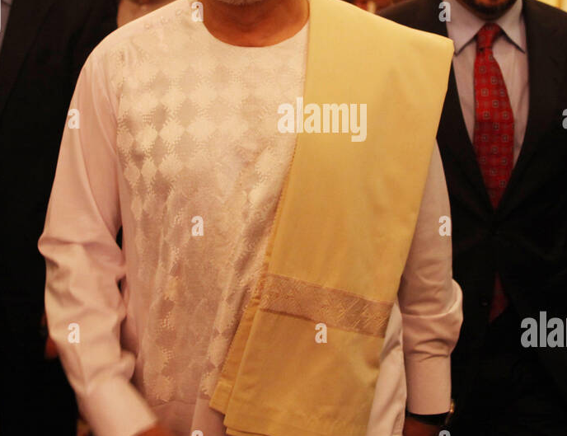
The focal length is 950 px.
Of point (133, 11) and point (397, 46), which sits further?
point (133, 11)

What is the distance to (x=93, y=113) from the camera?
1784mm

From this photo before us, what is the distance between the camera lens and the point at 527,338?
2.39m

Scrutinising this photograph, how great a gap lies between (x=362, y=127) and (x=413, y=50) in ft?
0.72

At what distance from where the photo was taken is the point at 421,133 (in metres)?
1.81

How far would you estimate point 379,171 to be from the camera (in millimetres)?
1771

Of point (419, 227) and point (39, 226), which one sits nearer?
point (419, 227)

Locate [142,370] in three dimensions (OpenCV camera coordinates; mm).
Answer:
(-258, 278, 1779)

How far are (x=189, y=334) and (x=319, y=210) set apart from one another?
0.33 meters

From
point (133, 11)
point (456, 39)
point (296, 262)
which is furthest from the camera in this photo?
point (133, 11)

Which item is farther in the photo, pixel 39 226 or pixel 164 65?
pixel 39 226

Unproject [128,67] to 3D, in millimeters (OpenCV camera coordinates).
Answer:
(-287, -278, 1767)

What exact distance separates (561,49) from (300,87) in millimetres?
985

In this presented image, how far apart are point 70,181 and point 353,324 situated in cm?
58

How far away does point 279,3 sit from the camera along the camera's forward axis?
5.89 feet

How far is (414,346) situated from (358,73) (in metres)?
0.57

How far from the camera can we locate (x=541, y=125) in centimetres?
233

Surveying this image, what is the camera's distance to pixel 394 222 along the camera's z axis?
70.1 inches

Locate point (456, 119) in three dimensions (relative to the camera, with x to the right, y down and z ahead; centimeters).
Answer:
(42, -24, 231)

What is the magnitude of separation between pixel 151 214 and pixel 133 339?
0.25 meters

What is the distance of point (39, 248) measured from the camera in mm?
1767

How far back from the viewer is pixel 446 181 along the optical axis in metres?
2.27

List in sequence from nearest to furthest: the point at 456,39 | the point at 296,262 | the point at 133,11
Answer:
1. the point at 296,262
2. the point at 456,39
3. the point at 133,11
